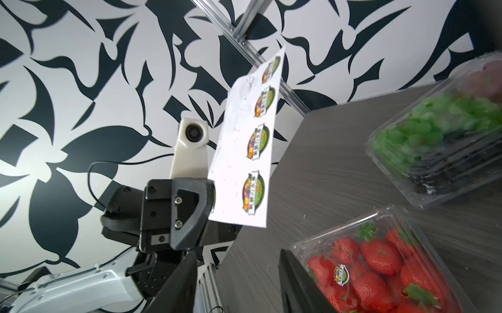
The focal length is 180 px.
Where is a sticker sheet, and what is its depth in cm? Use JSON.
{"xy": [239, 170], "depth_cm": 11.1}
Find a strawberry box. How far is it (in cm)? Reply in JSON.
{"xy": [374, 264], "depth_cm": 24.6}
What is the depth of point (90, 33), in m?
0.519
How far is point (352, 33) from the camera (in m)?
0.431
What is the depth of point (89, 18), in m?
0.517
